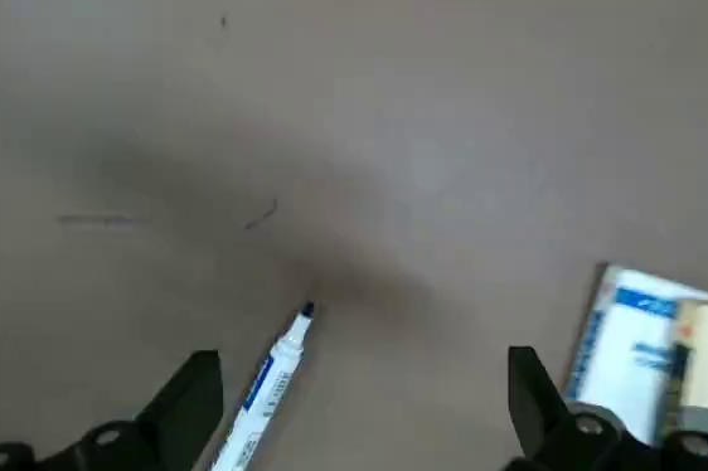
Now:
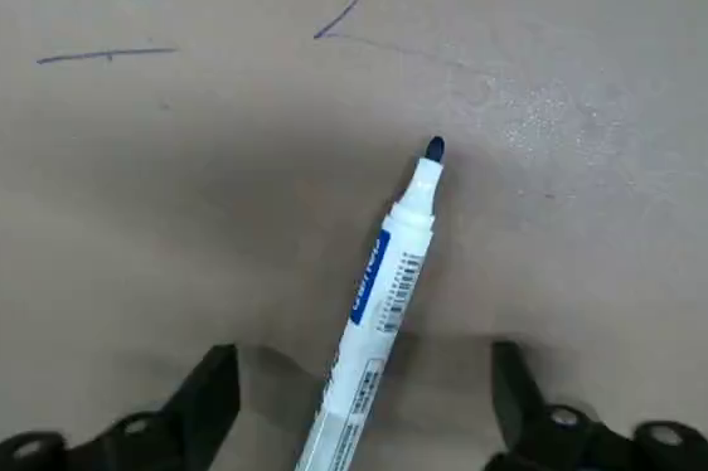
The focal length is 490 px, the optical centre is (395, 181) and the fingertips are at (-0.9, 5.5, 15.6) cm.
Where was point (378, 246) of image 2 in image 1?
[266, 364]
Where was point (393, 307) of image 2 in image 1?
[270, 403]
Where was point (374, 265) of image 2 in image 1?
[262, 376]
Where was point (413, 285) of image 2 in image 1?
[285, 388]
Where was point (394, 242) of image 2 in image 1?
[276, 364]
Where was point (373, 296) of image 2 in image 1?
[258, 396]
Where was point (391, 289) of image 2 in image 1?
[270, 392]
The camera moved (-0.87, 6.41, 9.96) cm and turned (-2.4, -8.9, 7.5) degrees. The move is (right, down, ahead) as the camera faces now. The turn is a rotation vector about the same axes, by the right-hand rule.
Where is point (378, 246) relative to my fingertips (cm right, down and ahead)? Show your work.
Match in image 1: (266, 364)
Lens distortion: small
With the camera's turn undone = (266, 364) rotated by (2.4, 8.9, -7.5) degrees = (368, 347)
Parallax in y = 347 - 246 = 101 px
Pixels from centre = 347 - 181 = 166 px
Depth = (focal length * move down - pixels from centre * move ahead) / parallax = (490 * 6.41 - 166 * 9.96) / 101 = (3140.9 - 1653.36) / 101 = 1487.54 / 101 = 14.7 cm
Right of the camera = (x - centre x) * depth / focal length = (378 - 395) * 14.7 / 490 = -0.5 cm
Down from the camera = (y - centre y) * depth / focal length = (246 - 181) * 14.7 / 490 = 1.9 cm
From the fingertips = (right, down, depth) - fingertips = (-0.5, 1.9, 14.7) - (-0.9, 5.5, 15.6) = (0.4, -3.6, -0.9) cm
Would closing now pinch that exact spot? no
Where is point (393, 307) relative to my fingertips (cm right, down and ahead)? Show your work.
Match in image 1: (270, 403)
Lens distortion: small
With the camera's turn undone = (270, 403) rotated by (2.4, 8.9, -7.5) degrees = (377, 383)
Parallax in y = 383 - 307 = 76 px
Pixels from centre = 383 - 181 = 202 px
Depth = (focal length * move down - pixels from centre * move ahead) / parallax = (490 * 6.41 - 202 * 9.96) / 76 = (3140.9 - 2011.92) / 76 = 1128.98 / 76 = 14.9 cm
Right of the camera = (x - centre x) * depth / focal length = (393 - 395) * 14.9 / 490 = -0.1 cm
Down from the camera = (y - centre y) * depth / focal length = (307 - 181) * 14.9 / 490 = 3.8 cm
From the fingertips = (right, down, depth) - fingertips = (-0.1, 3.8, 14.9) - (-0.9, 5.5, 15.6) = (0.8, -1.7, -0.7) cm
Would closing now pinch that exact spot? maybe
